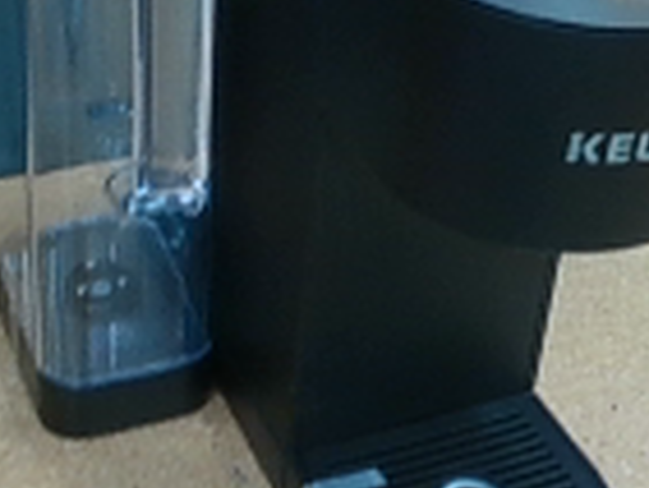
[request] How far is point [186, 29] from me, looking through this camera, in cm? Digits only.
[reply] 47.5
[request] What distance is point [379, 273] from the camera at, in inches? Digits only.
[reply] 21.3
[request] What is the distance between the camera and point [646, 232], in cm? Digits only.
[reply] 42.6
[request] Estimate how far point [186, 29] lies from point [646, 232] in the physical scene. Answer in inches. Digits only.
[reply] 6.6
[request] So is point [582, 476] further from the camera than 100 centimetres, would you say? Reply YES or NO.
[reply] NO
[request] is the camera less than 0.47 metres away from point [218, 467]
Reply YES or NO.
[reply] NO
